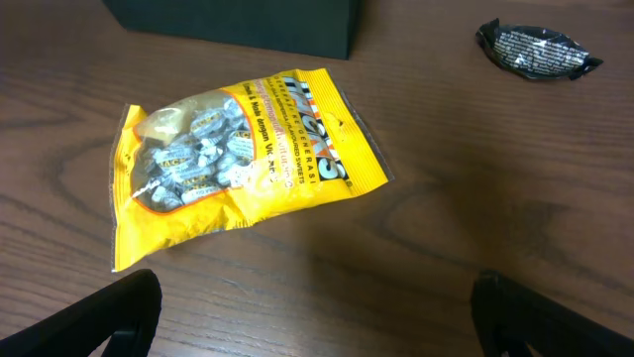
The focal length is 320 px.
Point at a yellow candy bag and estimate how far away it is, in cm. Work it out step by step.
Position in the image: (228, 149)
Edges: (113, 192), (357, 116)
Size in the image = √((357 - 113)² + (192 - 116)²) = 256 px
Physical size ≈ 16.4 cm
Distance from the camera = focal length · physical size / size in the image = 320 · 16.4 / 256 = 20.5 cm
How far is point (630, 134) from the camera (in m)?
0.22
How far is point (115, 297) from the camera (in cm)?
7.6
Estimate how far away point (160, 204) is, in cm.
18.1
